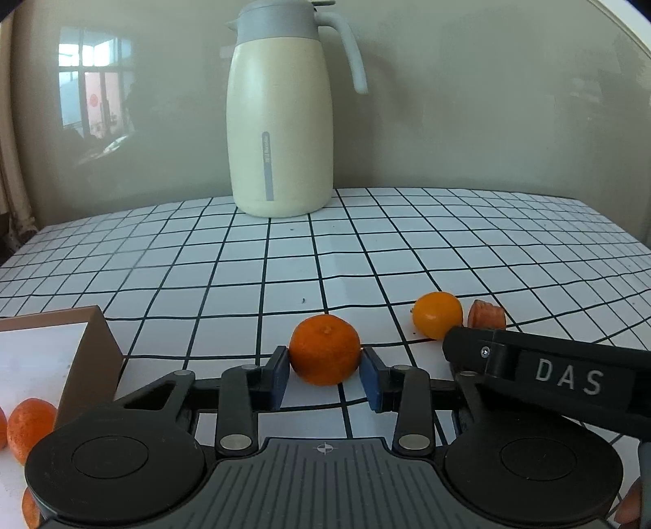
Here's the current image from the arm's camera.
Operator: Compare point 236,384 with point 151,272: which one is closer to the camera?
Robot: Point 236,384.
Operator: Distance to point 173,51 exceeds distance to point 542,404 by how much (m)? A rough figure will do.
Robot: Around 0.25 meters.
Operator: Verify: point 136,405 has smaller depth from the camera than point 419,355. True or false?
Robot: True.
Operator: What's the z-distance of point 211,278 from the camera (m)? A rough figure will do.
Robot: Around 0.25 meters.
Operator: From point 173,51, how far is point 151,272 (m)? A rough figure will do.
Robot: Around 0.35 meters.
